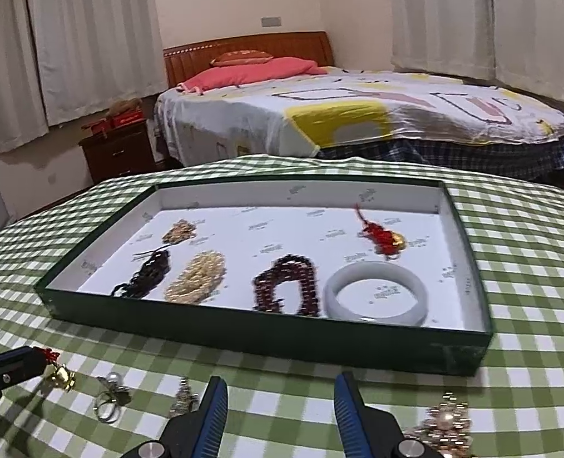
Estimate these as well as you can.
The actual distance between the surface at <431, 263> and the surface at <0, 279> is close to 50.0 cm.
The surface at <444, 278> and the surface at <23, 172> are 277.9 cm apart.
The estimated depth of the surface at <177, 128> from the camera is 162.1 cm.
